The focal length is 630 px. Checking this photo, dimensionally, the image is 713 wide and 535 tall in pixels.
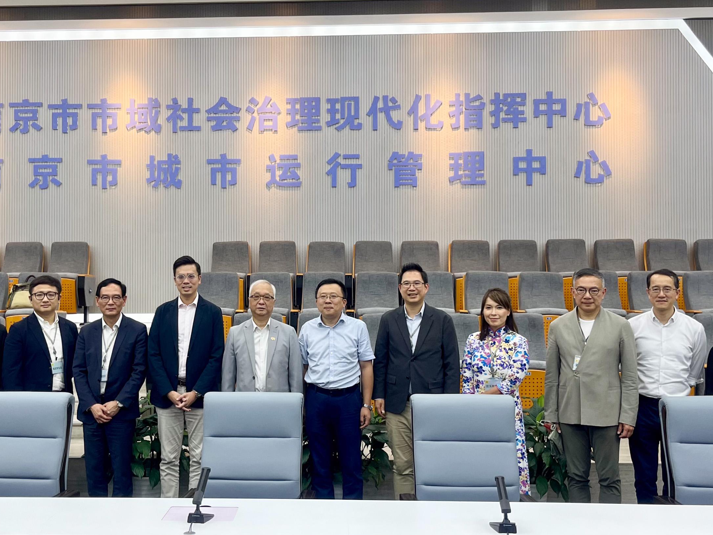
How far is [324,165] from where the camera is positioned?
25.2ft

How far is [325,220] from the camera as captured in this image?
7.67m

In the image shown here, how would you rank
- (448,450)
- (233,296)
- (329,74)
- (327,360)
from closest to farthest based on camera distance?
(448,450)
(327,360)
(233,296)
(329,74)

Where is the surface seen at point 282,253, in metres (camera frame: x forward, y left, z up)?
(7.34, 0.88, 0.16)

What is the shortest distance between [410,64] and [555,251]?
2.84 metres

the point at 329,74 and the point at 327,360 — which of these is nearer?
the point at 327,360

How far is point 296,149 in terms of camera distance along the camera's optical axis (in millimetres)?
7667

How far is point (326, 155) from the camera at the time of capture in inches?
302

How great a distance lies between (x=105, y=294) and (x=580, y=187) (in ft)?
20.1

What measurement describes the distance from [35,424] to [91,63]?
631cm

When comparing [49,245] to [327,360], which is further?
[49,245]

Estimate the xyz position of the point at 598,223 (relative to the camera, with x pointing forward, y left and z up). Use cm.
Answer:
(775, -288, 52)

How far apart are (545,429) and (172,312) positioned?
2134 mm

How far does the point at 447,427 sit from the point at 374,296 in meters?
3.90

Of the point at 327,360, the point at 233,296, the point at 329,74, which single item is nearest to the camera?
the point at 327,360

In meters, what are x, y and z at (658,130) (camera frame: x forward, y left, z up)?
(7.78, -3.58, 1.63)

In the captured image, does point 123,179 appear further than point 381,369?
Yes

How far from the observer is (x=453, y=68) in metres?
7.75

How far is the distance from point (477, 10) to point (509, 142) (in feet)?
5.47

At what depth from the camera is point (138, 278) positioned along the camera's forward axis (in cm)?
752

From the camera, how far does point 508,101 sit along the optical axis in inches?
305

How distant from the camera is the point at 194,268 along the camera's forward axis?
11.2 feet

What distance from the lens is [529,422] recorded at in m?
3.60
